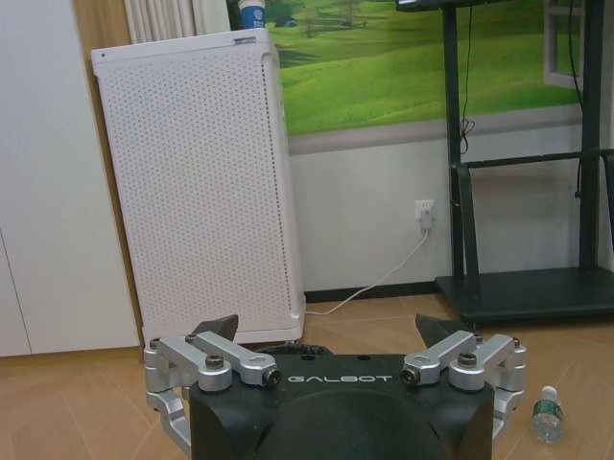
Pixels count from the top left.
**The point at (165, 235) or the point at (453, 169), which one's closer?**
point at (165, 235)

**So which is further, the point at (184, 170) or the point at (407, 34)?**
point at (407, 34)

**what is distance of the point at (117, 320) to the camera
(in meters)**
1.30

